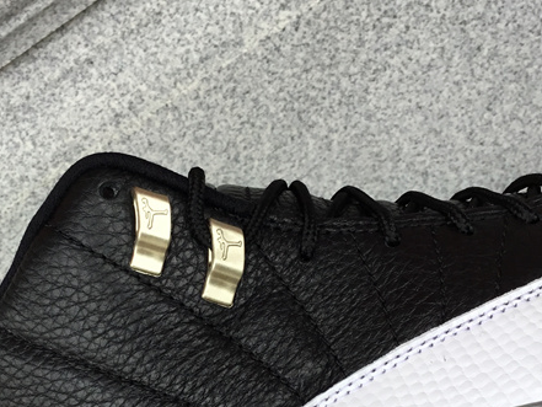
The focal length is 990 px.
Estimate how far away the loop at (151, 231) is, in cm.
28.2
